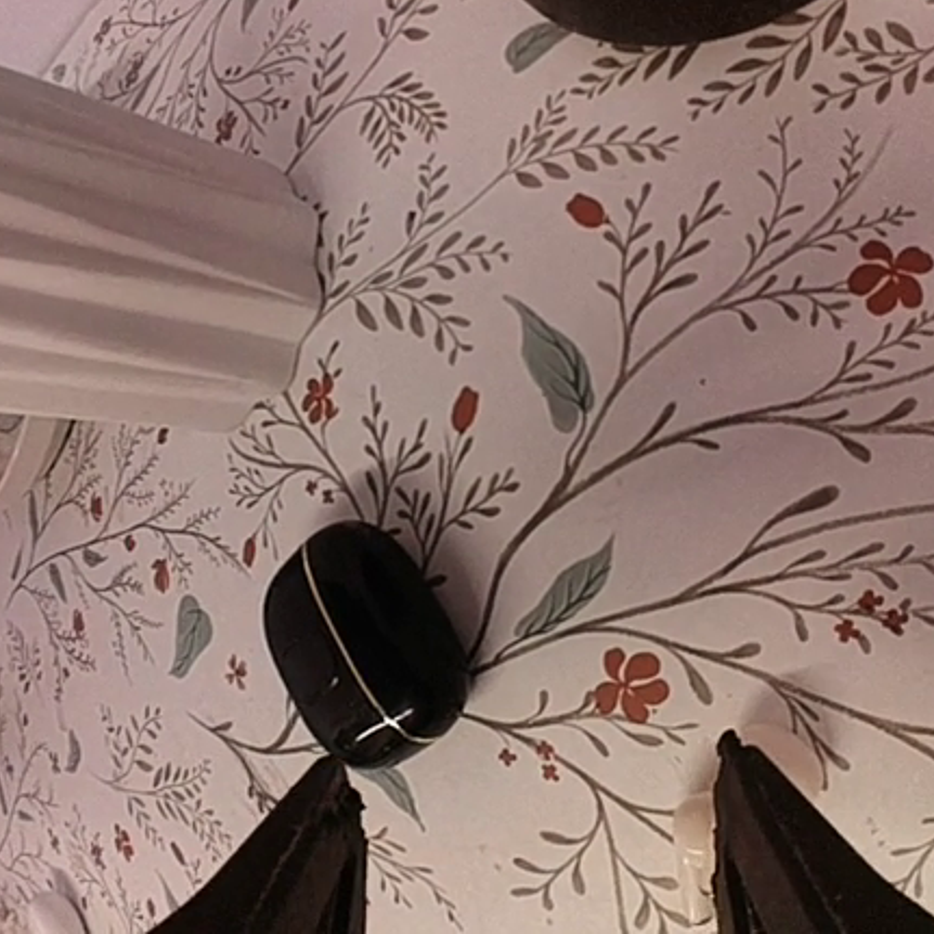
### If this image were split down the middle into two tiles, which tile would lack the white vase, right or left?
right

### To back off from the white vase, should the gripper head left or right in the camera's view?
right

